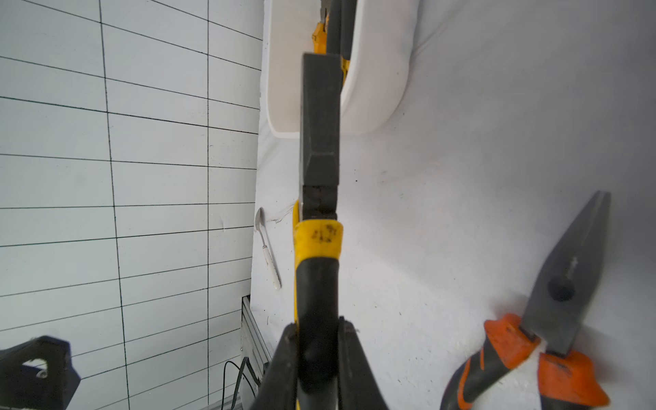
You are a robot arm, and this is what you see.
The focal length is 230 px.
how far the yellow-and-black pliers at (x=317, y=212) from the spot at pixel (x=432, y=318)
[centimetres] Format: JSON Answer: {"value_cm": 14.5}
Tell me how far into the scene the yellow-and-black pliers at (x=317, y=212) sits, measured from the camera. [centimetres] Format: JSON Answer: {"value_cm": 7.7}
How far does the small spoon at (x=265, y=249) lie from the point of view of this shot? [centimetres] Format: JSON Answer: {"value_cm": 45.1}
Which one is less deep in the scene, the spot at pixel (x=432, y=332) or the spot at pixel (x=557, y=379)? Format: JSON Answer: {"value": "spot at pixel (x=557, y=379)"}
Range to the spot at pixel (x=254, y=76)? [centimetres] Format: JSON Answer: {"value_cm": 54.5}
closer to camera: the spot at pixel (x=432, y=318) or the spot at pixel (x=112, y=345)? Format: JSON Answer: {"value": "spot at pixel (x=432, y=318)"}
